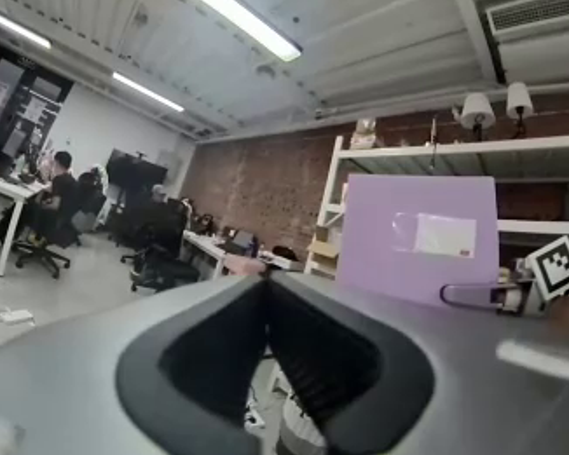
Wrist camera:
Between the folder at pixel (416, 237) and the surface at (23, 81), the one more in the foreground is the folder at pixel (416, 237).
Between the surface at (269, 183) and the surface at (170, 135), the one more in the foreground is the surface at (269, 183).
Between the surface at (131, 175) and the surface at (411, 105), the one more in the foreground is the surface at (411, 105).
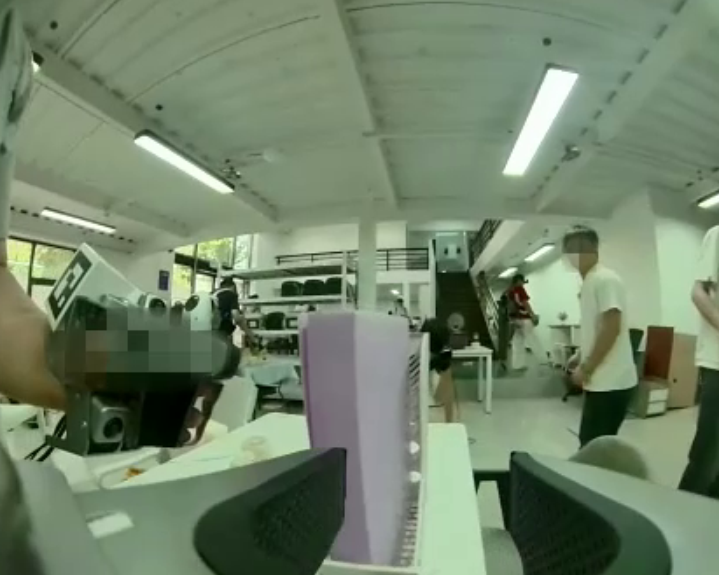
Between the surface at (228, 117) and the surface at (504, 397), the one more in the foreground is the surface at (228, 117).
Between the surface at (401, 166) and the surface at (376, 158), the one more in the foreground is the surface at (376, 158).
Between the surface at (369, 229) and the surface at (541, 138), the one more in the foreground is the surface at (541, 138).
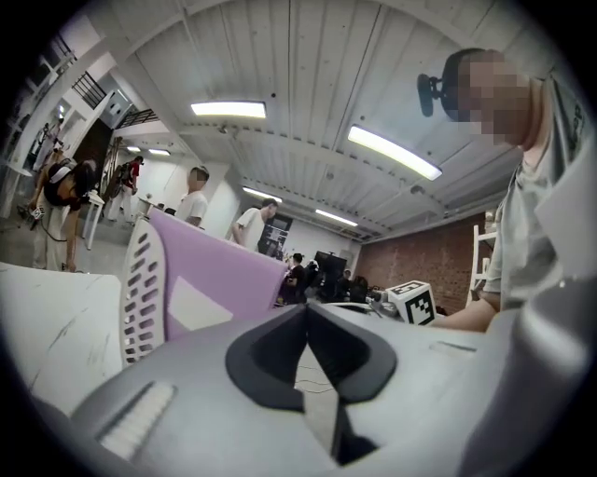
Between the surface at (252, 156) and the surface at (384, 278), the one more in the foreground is the surface at (252, 156).
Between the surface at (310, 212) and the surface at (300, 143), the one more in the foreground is the surface at (300, 143).
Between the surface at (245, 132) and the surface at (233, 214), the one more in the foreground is the surface at (245, 132).
